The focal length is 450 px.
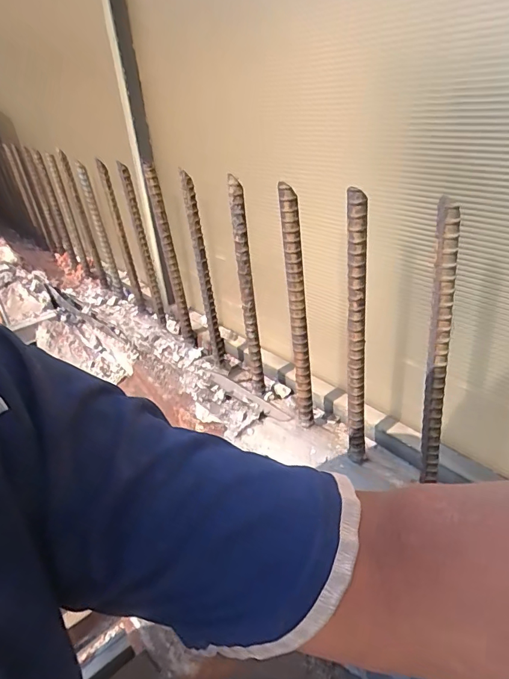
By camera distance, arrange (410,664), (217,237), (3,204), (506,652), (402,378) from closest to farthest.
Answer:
(506,652) < (410,664) < (402,378) < (217,237) < (3,204)

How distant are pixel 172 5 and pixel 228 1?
177mm

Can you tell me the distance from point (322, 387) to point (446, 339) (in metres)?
0.320

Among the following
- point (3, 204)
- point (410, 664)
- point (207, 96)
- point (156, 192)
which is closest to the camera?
point (410, 664)

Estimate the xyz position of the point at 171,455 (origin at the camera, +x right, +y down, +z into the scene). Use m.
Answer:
(-0.038, 0.054, 0.209)

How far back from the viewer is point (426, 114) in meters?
0.352

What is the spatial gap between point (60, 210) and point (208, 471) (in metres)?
1.193

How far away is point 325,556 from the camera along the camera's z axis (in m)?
0.200

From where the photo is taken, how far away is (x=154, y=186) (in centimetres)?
72.6

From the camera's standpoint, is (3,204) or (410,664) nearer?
(410,664)

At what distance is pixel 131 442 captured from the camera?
0.677 ft

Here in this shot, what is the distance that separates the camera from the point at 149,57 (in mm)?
748

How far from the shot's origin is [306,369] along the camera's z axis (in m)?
0.605

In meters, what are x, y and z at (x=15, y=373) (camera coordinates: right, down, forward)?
(-0.103, 0.015, 0.195)

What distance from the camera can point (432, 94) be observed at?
31.7 cm

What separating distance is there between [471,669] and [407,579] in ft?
0.134

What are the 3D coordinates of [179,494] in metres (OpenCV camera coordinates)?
(-0.033, 0.068, 0.197)

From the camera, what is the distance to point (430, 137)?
394mm

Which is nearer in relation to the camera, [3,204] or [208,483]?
[208,483]

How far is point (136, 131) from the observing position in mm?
851

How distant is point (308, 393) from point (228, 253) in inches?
12.55

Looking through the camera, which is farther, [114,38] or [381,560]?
[114,38]

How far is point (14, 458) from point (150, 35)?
0.760 meters
